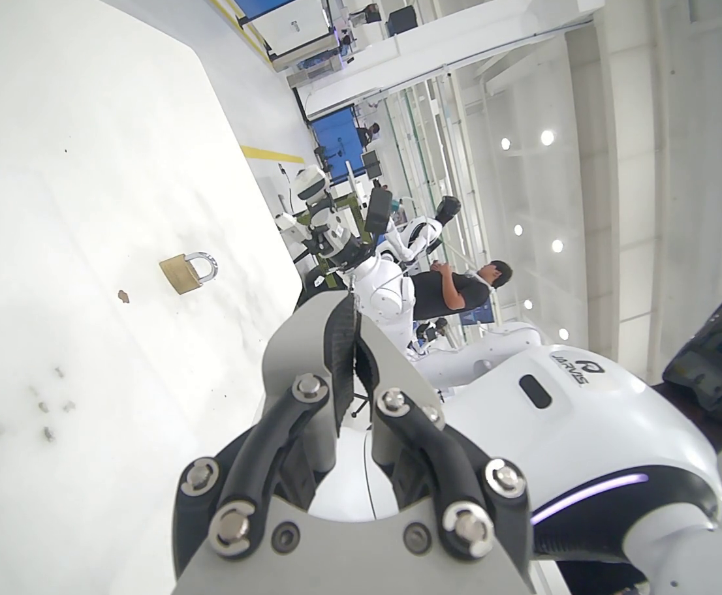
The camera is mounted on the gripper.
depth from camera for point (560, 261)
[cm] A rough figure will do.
475 cm

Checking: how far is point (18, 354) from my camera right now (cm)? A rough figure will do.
20 cm

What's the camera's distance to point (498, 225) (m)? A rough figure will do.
5.72 m

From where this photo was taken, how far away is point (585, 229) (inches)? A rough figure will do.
163 in

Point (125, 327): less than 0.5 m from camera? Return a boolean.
true

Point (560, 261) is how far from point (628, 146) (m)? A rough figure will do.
1.93 m

